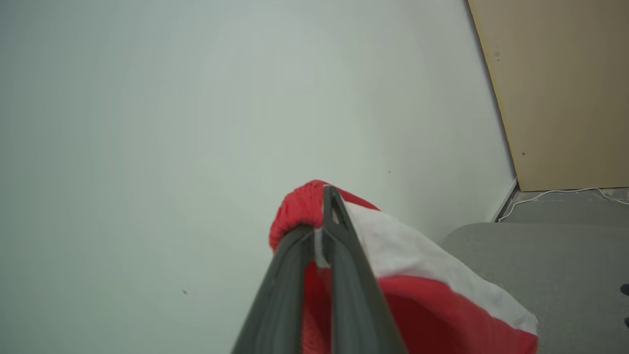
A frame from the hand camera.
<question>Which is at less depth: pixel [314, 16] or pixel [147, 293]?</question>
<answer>pixel [147, 293]</answer>
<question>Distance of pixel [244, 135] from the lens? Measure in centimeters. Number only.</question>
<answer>46.2</answer>
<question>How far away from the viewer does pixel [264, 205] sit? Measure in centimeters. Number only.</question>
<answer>46.3</answer>
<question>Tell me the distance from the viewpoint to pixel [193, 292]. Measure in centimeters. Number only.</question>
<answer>37.7</answer>
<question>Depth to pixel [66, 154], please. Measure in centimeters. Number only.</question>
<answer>32.0</answer>
